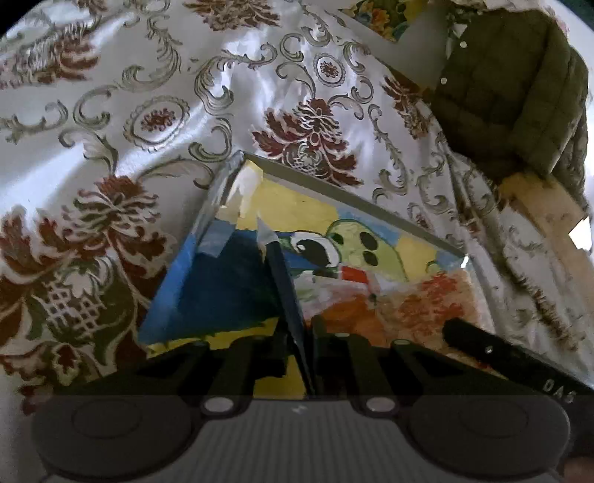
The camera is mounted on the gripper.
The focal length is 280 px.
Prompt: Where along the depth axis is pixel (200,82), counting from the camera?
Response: approximately 253 mm

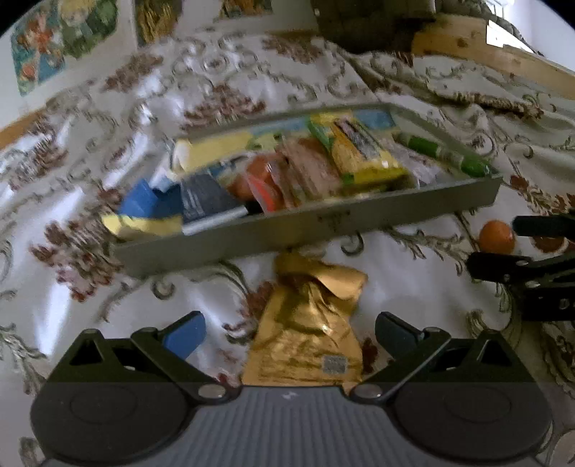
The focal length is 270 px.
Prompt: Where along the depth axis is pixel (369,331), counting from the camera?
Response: approximately 153 mm

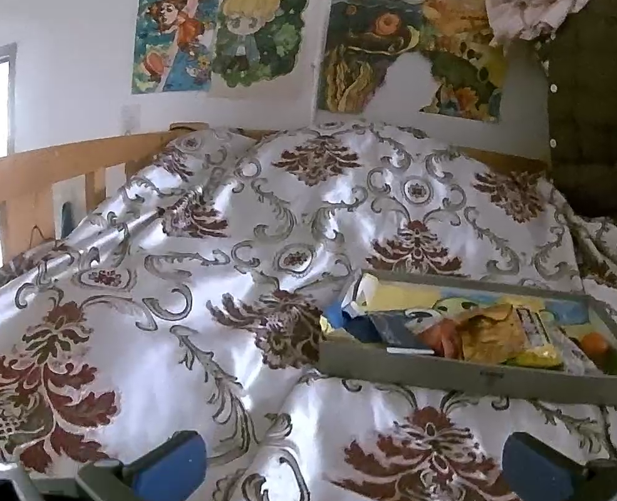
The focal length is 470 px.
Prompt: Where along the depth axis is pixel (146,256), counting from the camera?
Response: approximately 514 mm

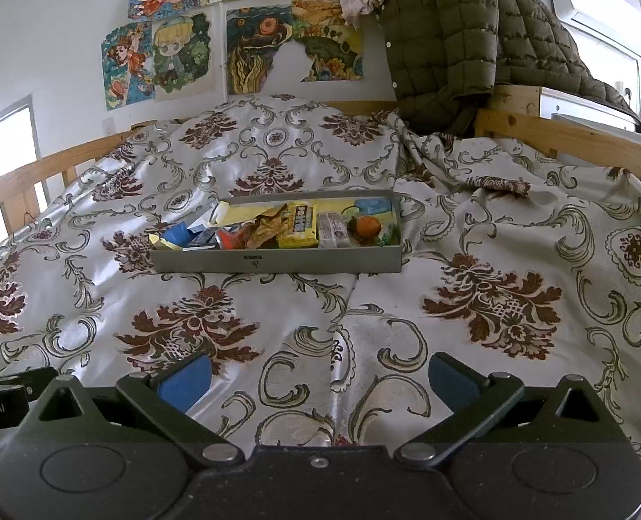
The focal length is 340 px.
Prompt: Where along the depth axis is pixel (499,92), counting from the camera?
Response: approximately 654 mm

